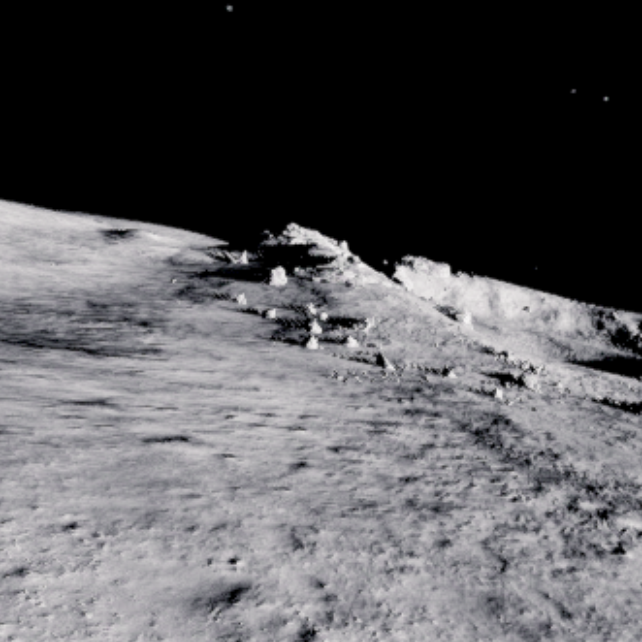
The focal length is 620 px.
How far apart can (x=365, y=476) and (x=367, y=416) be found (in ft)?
33.7

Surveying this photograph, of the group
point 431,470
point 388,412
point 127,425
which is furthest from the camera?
point 388,412

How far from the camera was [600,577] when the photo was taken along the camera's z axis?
12129mm

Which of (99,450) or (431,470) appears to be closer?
(99,450)

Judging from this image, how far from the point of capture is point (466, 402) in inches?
1529

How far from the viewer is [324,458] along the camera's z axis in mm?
16992

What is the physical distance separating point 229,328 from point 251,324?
7.07 m

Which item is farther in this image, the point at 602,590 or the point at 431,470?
the point at 431,470

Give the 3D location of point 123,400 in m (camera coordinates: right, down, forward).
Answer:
(-5.11, 1.95, 18.55)

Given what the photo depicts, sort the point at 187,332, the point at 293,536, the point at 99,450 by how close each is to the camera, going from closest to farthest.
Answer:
the point at 293,536
the point at 99,450
the point at 187,332

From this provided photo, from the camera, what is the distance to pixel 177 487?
38.7 ft

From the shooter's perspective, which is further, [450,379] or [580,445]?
[450,379]

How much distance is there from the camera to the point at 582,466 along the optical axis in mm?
24659

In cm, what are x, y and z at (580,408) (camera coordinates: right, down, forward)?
(2145, 716, 5008)

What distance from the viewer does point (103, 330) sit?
41.3 meters

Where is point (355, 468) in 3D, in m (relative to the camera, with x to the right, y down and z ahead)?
(1.04, 3.61, 16.69)

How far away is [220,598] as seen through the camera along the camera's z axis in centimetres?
795

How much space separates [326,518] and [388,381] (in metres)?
30.3

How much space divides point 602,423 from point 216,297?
5033 centimetres

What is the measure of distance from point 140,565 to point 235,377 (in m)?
22.4

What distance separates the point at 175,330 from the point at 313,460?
33.7 m

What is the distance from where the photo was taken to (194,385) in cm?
2514

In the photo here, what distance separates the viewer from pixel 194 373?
29.1 meters
